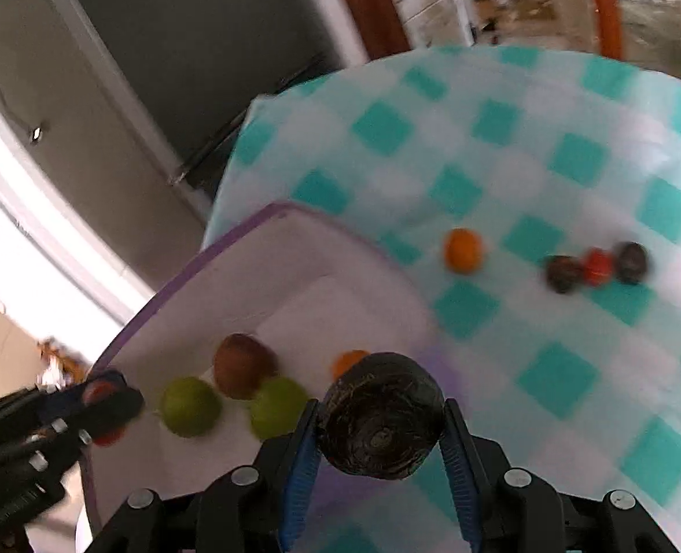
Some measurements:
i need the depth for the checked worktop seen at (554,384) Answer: ~24.4 cm
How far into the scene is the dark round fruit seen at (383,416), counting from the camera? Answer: ~10.1 cm
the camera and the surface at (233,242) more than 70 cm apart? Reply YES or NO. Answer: NO
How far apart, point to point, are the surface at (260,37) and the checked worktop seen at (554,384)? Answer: ~101.6 cm
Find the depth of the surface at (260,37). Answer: ~80.0 cm
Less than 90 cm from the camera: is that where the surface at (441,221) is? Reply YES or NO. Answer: YES
